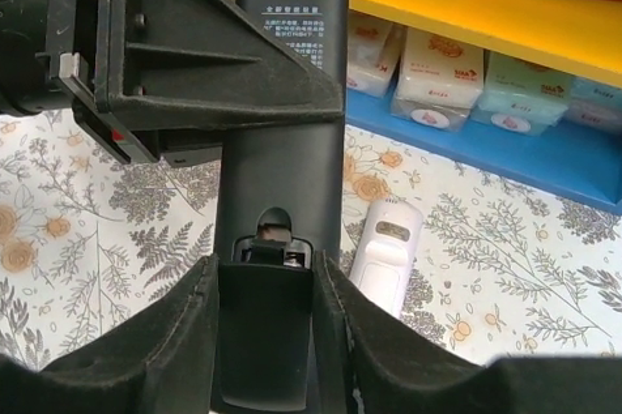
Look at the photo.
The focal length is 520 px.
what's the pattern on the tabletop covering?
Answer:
It has a botanical print of grey leaves and ferns with tan-orange flowers on a pale background.
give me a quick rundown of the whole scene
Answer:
A black gripper is over a table with a patterned covering, and its dark parts block much of the view. A slim white handheld device with a small display lies to the right of the gripper's middle. At the upper right, a blue and yellow shelf or bin holds a row of soft plastic-wrapped packs.
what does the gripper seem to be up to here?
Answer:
Possibly reaching for the white handheld device
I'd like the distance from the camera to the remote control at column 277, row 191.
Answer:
0.181 m.
